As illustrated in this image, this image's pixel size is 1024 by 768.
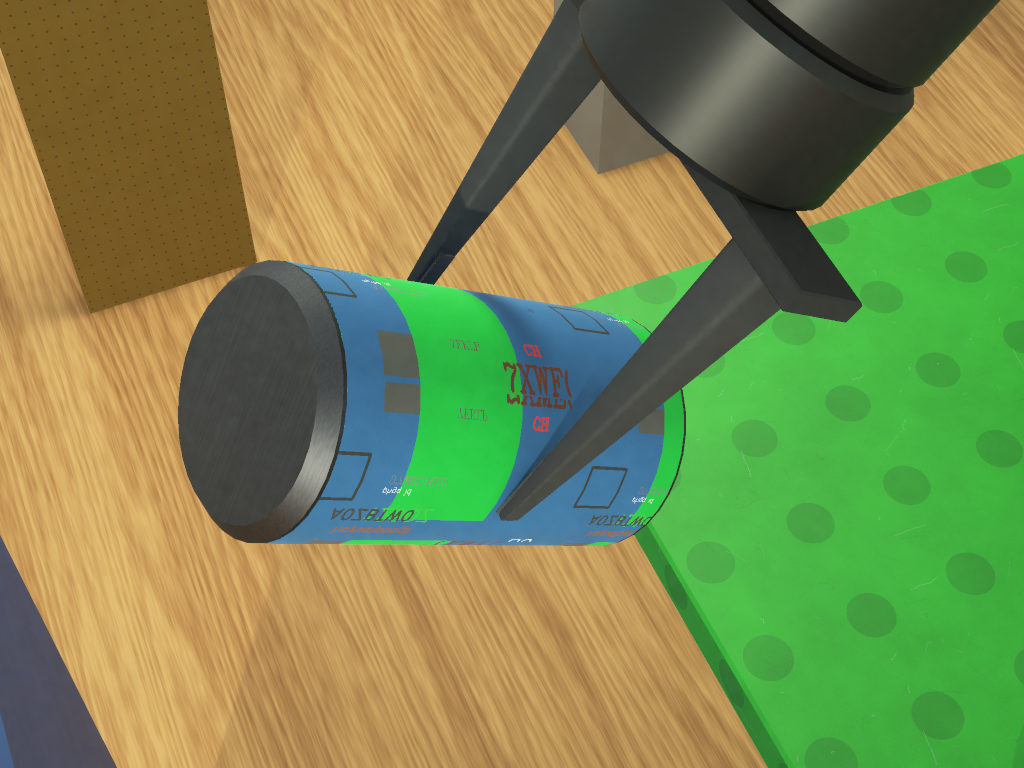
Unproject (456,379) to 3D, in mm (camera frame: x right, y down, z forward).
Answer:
(-13, -1, 348)

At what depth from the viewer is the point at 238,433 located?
0.347 meters

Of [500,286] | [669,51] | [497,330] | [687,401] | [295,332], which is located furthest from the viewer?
[500,286]

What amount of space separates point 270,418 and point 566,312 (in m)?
0.095

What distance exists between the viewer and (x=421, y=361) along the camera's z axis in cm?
34.2

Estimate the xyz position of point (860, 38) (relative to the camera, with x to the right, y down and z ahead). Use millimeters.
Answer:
(67, -66, 287)

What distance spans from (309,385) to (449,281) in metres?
1.479

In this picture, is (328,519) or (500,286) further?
(500,286)

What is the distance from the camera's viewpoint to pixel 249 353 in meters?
0.346

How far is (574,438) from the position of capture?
1.138 feet

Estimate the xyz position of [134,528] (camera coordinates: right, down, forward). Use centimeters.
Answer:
(-39.9, 15.3, 158.7)

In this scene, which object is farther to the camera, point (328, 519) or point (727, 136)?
point (328, 519)

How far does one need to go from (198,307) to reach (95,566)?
358 millimetres

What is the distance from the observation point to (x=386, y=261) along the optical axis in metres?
1.820

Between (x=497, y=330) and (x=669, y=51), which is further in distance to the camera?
(x=497, y=330)

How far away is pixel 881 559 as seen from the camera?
30.48 inches

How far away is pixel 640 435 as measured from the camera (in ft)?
1.280

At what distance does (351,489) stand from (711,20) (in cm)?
12.7

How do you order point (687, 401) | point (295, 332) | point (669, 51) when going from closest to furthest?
point (669, 51) → point (295, 332) → point (687, 401)

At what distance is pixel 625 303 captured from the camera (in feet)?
2.884

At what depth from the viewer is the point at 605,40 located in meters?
0.307

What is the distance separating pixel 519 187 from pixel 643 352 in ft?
5.202

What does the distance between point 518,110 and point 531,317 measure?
52mm
